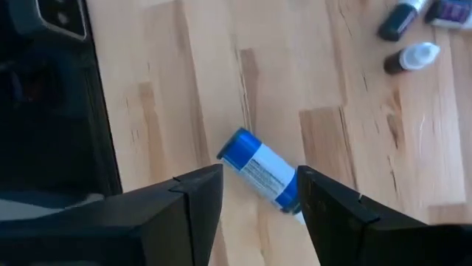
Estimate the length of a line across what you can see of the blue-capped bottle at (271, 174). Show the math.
Actual size ≈ 3.2 cm
Endpoints: (257, 192), (283, 160)
Size in the image = √((283 - 257)² + (192 - 160)²) = 41 px
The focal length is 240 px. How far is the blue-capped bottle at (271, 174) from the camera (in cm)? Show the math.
Distance = focal length × actual size / size in the image = 240 × 3.2 / 41 = 18.7 cm
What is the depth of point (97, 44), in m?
0.229
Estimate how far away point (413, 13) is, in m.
0.186
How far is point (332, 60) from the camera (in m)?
0.210
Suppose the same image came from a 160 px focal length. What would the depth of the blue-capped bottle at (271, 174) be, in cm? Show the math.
Distance = focal length × actual size / size in the image = 160 × 3.2 / 41 = 12.5 cm
